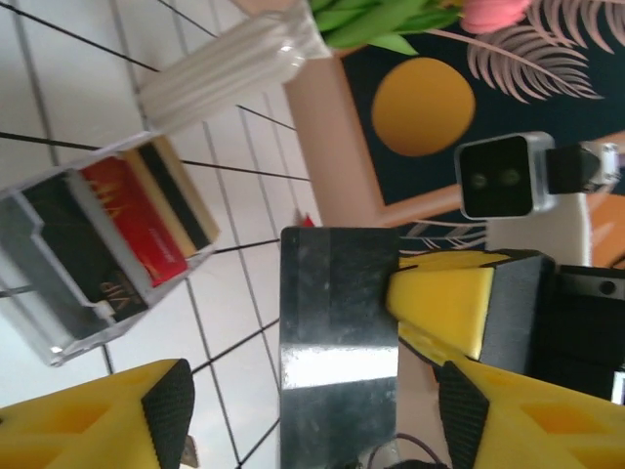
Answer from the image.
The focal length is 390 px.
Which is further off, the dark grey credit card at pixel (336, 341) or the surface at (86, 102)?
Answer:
surface at (86, 102)
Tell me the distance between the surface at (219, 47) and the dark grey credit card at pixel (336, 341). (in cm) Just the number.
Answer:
28.9
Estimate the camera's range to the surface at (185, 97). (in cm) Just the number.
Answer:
35.2
